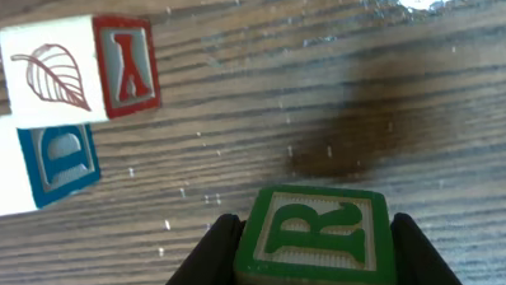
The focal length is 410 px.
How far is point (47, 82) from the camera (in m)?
0.113
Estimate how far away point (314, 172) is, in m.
0.133
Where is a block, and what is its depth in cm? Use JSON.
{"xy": [315, 266], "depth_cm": 7.6}
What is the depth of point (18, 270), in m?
0.161
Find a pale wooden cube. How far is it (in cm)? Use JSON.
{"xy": [80, 71], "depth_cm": 11.1}
